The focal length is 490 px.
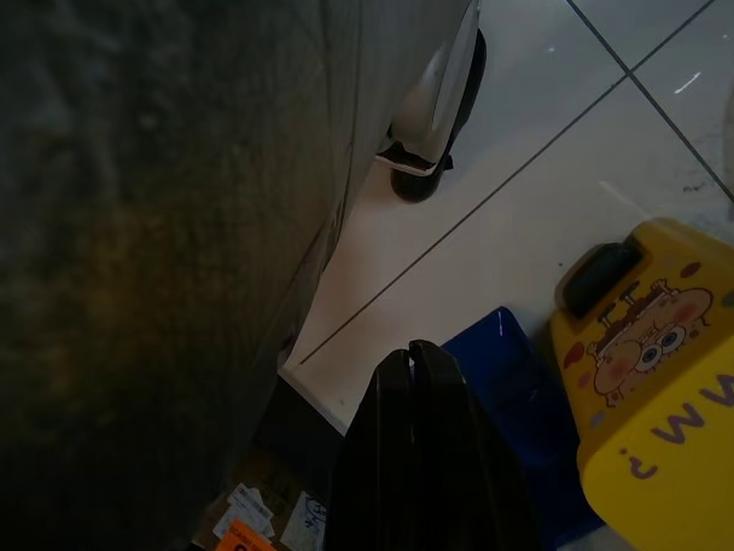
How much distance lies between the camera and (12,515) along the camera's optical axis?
75mm

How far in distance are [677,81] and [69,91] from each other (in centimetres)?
62.4

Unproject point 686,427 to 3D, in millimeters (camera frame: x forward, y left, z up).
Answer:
(366, -238, -113)

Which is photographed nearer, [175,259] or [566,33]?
[175,259]

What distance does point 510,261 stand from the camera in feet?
2.057

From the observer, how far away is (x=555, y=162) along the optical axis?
0.578 meters

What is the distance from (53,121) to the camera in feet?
0.238

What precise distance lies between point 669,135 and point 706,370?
0.314 m

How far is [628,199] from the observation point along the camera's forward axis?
57.9 cm

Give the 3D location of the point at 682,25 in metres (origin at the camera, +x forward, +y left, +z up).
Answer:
(0.513, -0.331, 0.262)

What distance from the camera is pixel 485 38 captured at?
0.545 m

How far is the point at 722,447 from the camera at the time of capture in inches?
14.23

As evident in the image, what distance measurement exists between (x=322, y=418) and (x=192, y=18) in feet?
2.327

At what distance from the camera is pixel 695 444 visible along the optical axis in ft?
1.203

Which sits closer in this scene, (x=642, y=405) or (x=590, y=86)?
(x=642, y=405)

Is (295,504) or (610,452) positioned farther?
(295,504)

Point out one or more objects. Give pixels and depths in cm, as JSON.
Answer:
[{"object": "yellow cartoon-printed box", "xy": [659, 375], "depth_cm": 38.7}]

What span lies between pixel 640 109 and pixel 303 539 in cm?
70.8
